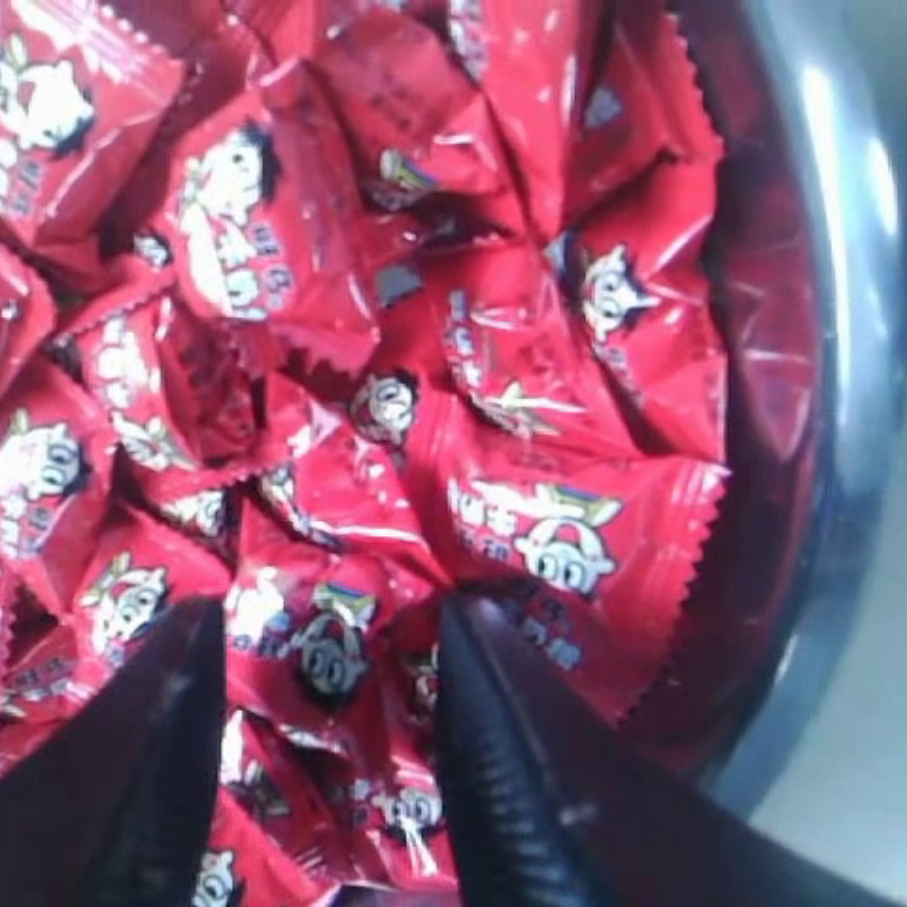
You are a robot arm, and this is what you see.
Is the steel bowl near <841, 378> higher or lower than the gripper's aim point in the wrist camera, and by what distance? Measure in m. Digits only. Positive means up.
+0.039
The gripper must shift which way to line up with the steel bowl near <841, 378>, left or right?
right
